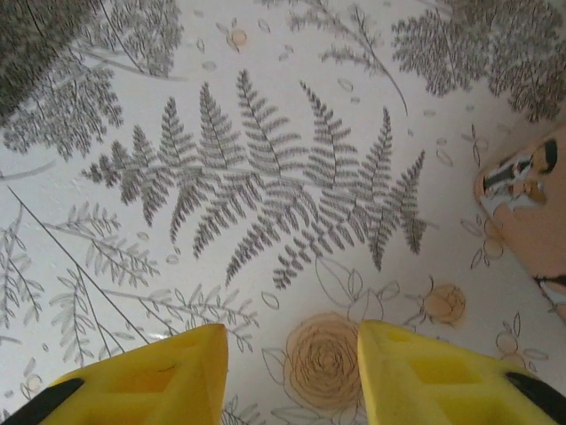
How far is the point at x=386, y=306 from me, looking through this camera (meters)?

0.152 meters

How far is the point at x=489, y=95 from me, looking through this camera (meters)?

0.174 meters

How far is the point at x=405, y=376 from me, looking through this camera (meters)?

0.063 meters

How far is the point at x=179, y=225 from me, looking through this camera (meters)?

0.156 meters

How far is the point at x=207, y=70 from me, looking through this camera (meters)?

0.171 meters

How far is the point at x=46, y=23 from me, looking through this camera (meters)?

0.172 meters

